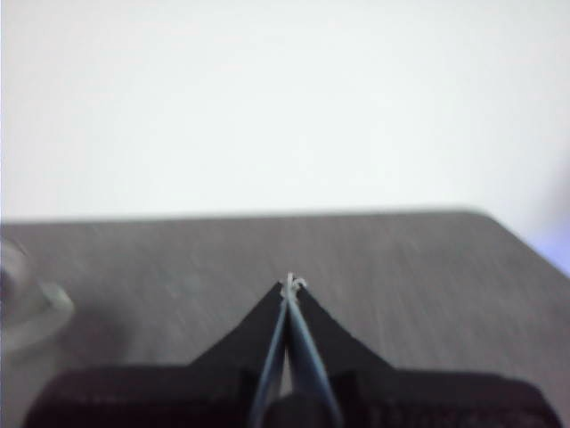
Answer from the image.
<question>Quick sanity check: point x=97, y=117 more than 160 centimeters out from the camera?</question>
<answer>no</answer>
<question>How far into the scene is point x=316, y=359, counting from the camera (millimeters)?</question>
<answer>84 millimeters</answer>
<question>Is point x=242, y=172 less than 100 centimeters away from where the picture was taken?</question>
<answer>yes</answer>
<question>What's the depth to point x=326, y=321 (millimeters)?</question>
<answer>101 millimeters</answer>
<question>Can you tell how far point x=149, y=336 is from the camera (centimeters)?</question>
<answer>46.4 centimeters</answer>
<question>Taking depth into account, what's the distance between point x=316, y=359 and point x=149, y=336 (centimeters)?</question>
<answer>43.0 centimeters</answer>
